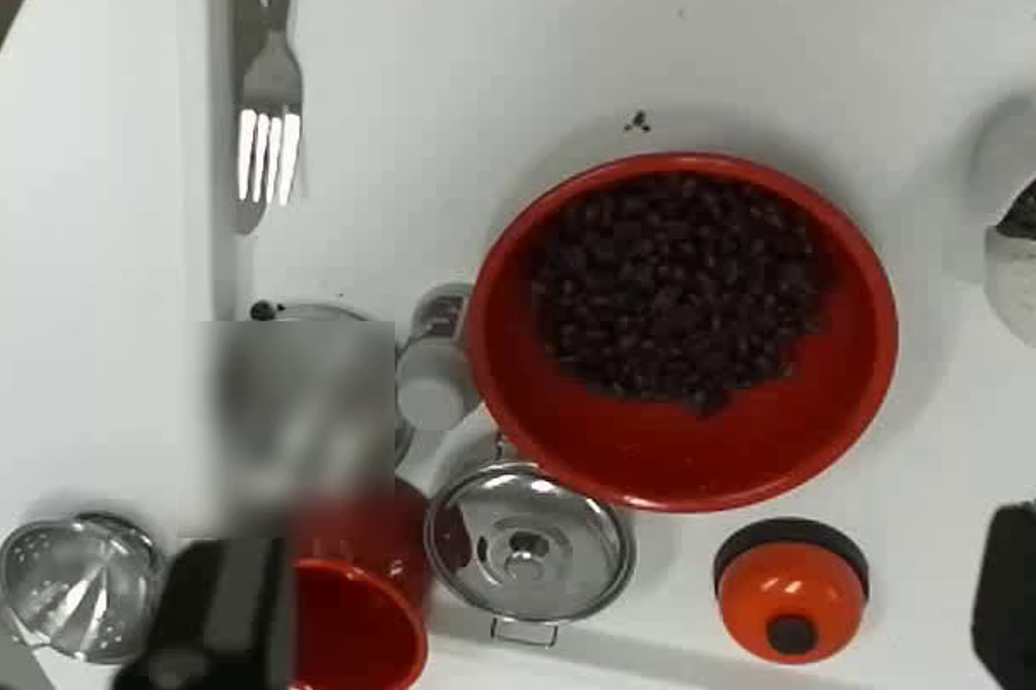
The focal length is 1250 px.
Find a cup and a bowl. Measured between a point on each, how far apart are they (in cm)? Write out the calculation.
Cup: at (361, 533), depth ≈ 62.3 cm
Bowl: at (657, 456), depth ≈ 55.9 cm
Gap across the image ≈ 14.0 cm
Depth gap = 62.3 − 55.9 = 6.4 cm
Straight-line distance = √(gap across the image² + depth gap²) = √(14.0² + 6.4²) = 15.4 cm
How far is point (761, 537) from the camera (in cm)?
60.9
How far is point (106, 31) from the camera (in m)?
0.554
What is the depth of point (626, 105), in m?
0.511
